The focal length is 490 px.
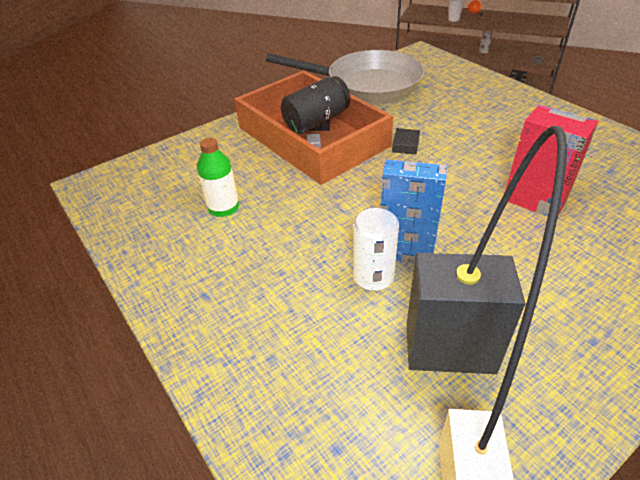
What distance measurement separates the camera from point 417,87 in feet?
4.096

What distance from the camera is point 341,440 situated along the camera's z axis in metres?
0.603

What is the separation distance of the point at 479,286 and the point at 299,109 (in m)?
0.549

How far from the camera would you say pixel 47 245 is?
2.064 meters

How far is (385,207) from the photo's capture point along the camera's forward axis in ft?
2.436

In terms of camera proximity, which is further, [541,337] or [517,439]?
[541,337]

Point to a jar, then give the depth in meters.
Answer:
[315, 104], 0.972 meters

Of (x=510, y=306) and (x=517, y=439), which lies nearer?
(x=510, y=306)

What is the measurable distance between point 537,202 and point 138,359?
134.6 centimetres

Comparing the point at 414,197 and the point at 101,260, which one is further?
the point at 101,260

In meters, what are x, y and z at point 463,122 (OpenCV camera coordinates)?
(0.330, -0.270, 1.118)

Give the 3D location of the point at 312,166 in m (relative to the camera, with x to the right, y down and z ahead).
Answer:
(-0.015, -0.146, 0.965)

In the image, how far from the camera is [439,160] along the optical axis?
3.335 feet

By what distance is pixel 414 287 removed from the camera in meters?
0.619

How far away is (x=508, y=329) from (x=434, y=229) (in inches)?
8.38

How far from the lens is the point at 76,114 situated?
2.868m

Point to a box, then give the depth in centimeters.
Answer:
(414, 204), 72.6 centimeters

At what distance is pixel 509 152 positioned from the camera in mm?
1026

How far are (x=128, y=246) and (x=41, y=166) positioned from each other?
78.33 inches
